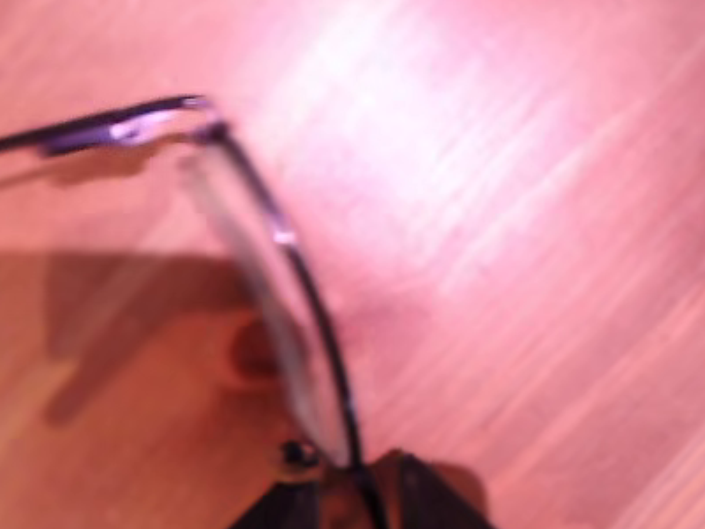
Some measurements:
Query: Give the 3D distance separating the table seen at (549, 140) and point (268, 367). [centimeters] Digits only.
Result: 6.1
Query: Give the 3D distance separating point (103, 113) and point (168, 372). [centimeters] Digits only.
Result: 4.4
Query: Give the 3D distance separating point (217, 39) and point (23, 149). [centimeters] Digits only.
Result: 3.6
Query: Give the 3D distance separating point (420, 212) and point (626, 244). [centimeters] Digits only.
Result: 3.6
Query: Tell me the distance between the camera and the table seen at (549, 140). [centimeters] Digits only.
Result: 13.7
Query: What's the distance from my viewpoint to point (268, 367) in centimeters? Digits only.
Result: 13.4
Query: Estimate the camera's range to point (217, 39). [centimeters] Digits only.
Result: 13.1
